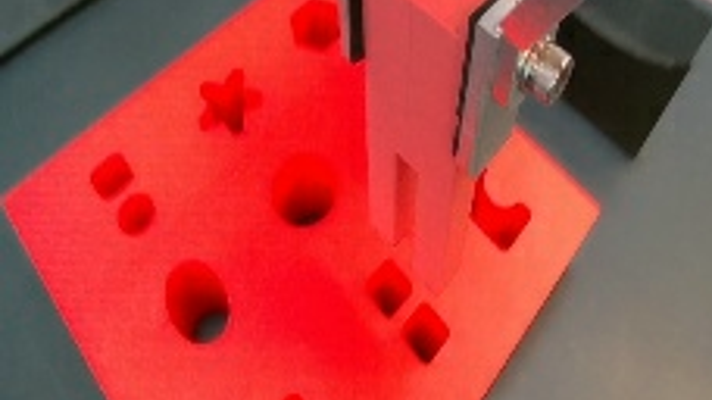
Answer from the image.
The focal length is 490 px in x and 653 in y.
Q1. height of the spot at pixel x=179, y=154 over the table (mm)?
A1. It's 49 mm up.

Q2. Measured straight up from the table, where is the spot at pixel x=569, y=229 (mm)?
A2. It's 48 mm up.

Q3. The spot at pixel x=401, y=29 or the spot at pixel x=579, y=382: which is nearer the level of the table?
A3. The spot at pixel x=579, y=382 is lower.

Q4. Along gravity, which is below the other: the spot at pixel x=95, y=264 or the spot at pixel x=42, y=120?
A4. It's the spot at pixel x=42, y=120.

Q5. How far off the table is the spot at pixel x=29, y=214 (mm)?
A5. It's 49 mm up.

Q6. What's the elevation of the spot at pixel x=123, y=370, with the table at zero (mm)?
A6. Its height is 49 mm.

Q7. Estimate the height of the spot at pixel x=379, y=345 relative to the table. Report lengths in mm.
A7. It's 48 mm up.

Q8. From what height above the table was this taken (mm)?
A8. The camera is at 272 mm.

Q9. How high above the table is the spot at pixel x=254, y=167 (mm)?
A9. Its height is 49 mm.

